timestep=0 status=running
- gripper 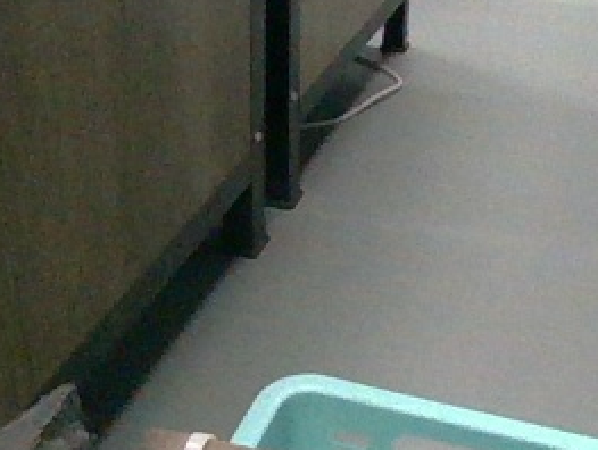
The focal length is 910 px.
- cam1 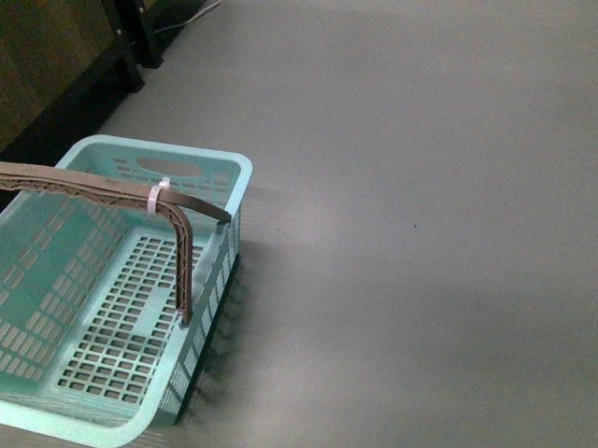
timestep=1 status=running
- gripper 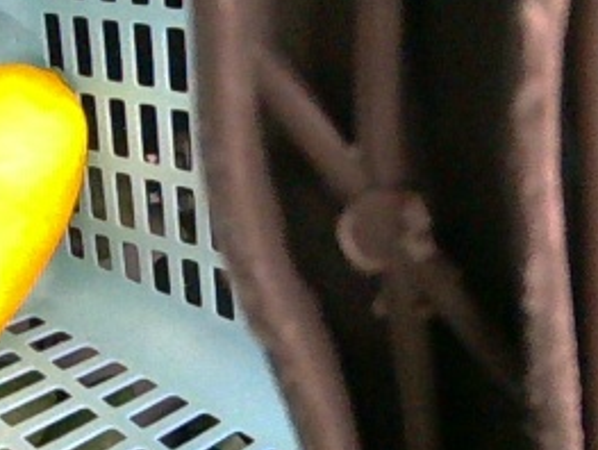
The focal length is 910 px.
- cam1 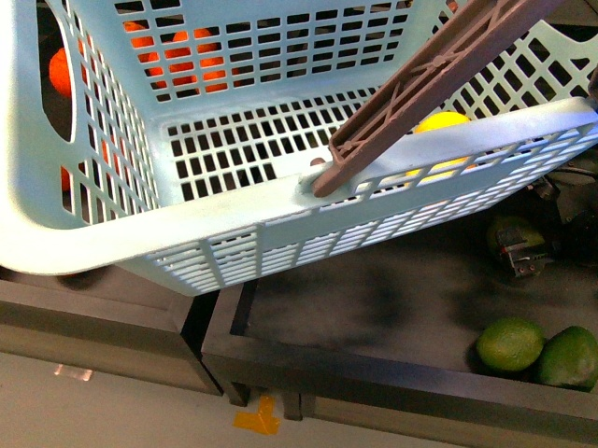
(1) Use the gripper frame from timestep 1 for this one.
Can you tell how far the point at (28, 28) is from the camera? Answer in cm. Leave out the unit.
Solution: 32.6
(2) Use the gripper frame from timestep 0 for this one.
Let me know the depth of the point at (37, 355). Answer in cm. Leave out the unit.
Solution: 65.4
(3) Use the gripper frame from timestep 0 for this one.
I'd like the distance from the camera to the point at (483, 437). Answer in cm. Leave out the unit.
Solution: 55.5
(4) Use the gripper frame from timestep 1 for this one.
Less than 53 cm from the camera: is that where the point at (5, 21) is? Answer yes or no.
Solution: yes
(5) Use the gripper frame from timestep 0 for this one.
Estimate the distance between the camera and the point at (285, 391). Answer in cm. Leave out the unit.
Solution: 57.3
